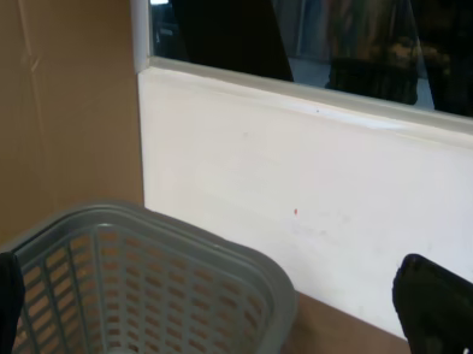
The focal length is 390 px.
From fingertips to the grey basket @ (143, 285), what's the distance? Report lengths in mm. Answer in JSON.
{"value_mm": 446}

